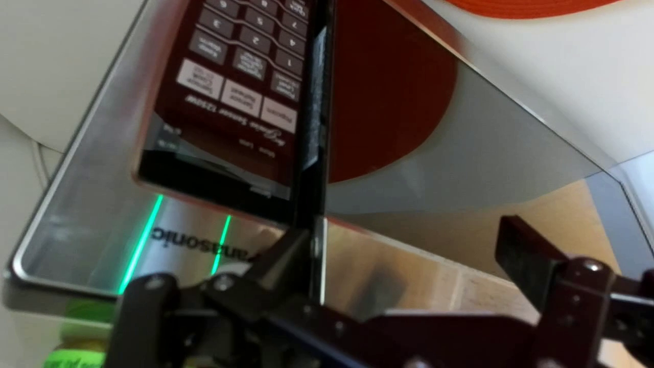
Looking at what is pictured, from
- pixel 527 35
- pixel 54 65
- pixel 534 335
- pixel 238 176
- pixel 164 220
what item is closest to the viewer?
pixel 534 335

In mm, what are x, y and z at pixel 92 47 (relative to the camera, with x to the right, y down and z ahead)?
(-253, -148, 403)

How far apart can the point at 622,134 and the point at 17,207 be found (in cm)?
82.2

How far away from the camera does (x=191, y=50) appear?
0.174 metres

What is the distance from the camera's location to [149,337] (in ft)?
0.278

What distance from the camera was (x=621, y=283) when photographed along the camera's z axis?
114 millimetres

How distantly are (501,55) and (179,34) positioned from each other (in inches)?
13.62

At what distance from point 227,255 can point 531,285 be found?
0.113 m

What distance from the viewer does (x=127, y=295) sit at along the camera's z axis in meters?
0.099

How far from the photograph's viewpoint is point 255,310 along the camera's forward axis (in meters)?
0.099

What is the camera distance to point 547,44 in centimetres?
38.6

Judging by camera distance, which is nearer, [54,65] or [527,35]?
[527,35]

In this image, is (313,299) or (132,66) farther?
(132,66)

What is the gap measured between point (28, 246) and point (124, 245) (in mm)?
26

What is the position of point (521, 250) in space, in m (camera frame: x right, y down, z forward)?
(0.073, 0.025, 0.141)

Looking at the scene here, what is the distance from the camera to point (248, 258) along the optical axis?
151 millimetres

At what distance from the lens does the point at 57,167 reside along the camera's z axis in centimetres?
12.7
